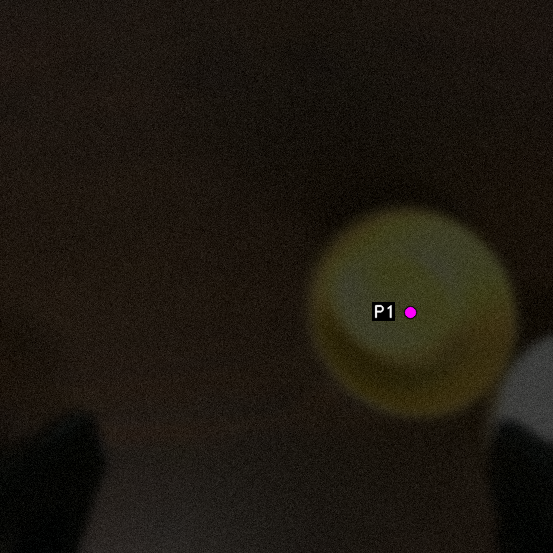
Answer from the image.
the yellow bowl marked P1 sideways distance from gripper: 80 millimetres to the right
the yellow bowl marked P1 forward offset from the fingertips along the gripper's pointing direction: 218 millimetres
